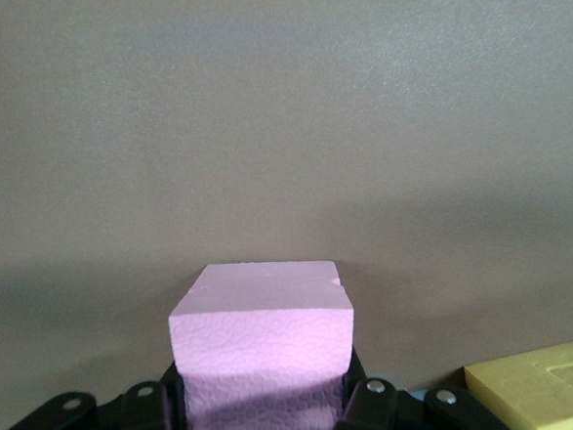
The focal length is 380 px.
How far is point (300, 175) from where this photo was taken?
177 mm

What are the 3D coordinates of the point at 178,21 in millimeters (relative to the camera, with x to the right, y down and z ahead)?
(-49, -87, 169)

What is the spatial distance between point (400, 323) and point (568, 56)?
14.9cm

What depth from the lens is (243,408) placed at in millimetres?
121

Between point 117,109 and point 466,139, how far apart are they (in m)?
0.16

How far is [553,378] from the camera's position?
6.50 inches

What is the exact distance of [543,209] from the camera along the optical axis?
180 mm

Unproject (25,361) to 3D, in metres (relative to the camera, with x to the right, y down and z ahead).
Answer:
(-0.130, 0.073, 0.190)

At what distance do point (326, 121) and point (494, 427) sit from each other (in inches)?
5.15

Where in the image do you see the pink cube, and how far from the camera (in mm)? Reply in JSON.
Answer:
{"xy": [263, 333], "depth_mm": 117}

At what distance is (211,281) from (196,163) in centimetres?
5.9

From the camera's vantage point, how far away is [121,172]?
6.99 inches

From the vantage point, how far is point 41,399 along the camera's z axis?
0.632 ft

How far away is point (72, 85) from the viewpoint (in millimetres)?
173

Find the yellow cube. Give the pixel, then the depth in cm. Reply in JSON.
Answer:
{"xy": [546, 392], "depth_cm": 15.7}

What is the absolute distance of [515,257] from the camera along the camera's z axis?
0.18 meters
